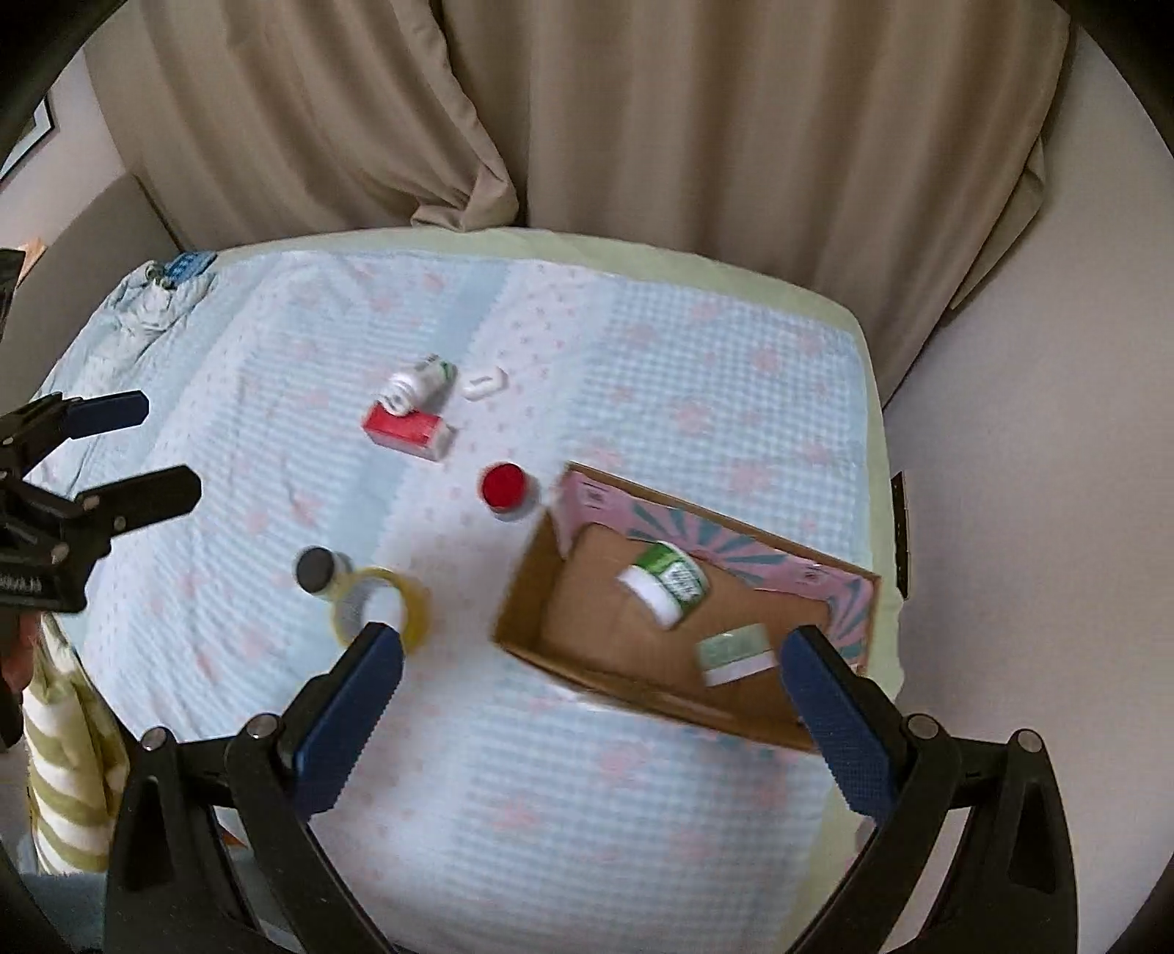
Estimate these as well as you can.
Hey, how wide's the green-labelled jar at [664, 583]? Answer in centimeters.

About 6.8 cm.

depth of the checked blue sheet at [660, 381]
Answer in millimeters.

It's about 540 mm away.

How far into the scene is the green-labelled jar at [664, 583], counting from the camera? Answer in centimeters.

I'd estimate 38.3 cm.

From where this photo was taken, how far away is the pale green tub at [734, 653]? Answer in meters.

That's 0.353 m.

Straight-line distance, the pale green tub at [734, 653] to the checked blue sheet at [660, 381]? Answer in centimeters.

33.6 cm

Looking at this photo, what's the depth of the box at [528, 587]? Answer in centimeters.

Depth: 37.6 cm.

